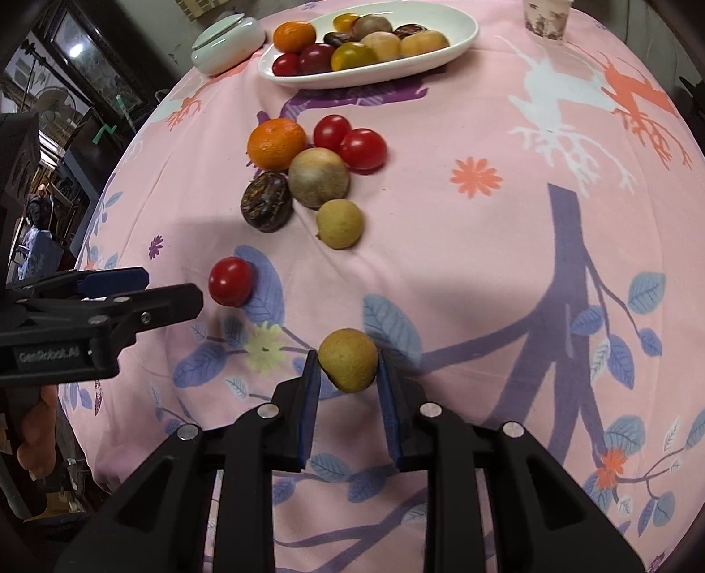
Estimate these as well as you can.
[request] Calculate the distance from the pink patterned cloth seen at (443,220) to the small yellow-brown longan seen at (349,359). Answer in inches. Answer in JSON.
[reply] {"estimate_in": 3.8}
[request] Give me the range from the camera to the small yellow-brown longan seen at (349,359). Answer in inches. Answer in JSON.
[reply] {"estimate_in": 4.4}
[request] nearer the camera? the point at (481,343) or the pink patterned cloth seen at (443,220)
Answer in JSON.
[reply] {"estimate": "point at (481,343)"}
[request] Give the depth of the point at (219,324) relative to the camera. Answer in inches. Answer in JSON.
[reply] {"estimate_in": 6.9}
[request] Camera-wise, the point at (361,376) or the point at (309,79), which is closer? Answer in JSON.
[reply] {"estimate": "point at (361,376)"}
